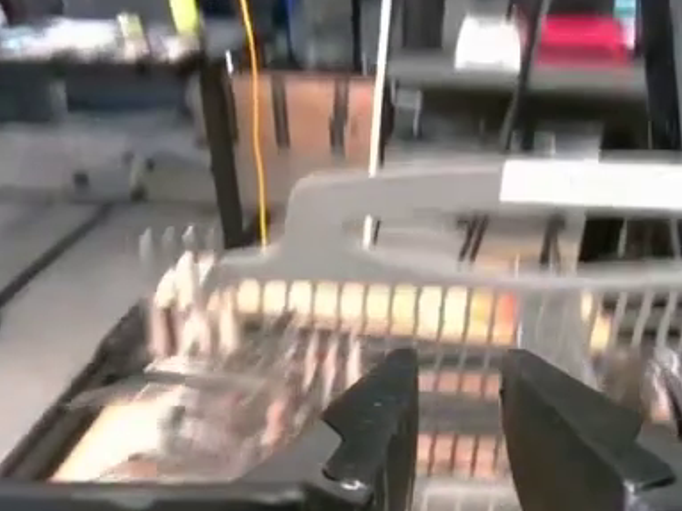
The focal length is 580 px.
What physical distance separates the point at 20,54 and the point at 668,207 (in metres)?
1.790

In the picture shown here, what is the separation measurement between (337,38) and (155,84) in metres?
1.836

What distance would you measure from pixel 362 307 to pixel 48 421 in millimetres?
239

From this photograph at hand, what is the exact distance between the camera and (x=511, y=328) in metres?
0.243

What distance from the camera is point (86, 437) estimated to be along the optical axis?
0.376 meters

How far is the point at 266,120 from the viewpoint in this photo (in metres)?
2.983

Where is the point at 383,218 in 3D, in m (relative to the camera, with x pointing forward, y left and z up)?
(0.231, -0.017, 0.015)

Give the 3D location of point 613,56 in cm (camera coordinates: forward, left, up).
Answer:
(59.9, -29.2, 21.3)

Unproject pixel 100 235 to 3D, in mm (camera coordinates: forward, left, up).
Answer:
(2434, 971, 77)

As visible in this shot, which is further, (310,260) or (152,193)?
(152,193)

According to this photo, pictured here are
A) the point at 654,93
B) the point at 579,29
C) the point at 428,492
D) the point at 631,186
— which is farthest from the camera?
the point at 579,29

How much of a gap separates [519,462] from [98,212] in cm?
275.5

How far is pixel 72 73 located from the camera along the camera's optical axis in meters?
1.609

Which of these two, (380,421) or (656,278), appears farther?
(656,278)

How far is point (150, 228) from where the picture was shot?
2.485 m

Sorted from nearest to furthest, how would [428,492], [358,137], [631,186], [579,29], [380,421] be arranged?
[380,421]
[428,492]
[631,186]
[579,29]
[358,137]

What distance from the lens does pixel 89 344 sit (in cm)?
183.0

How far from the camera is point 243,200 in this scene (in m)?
2.283

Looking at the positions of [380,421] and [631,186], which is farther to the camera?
[631,186]

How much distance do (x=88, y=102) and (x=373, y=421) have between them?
10.326ft

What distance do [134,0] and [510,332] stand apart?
2.752m

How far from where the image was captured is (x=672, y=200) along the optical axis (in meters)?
0.214

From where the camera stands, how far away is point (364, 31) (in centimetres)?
316.1
